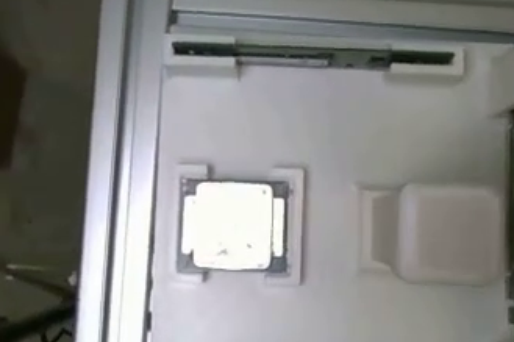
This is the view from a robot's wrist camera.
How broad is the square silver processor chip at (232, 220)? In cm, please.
5.1cm
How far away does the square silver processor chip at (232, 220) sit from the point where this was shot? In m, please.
0.298m
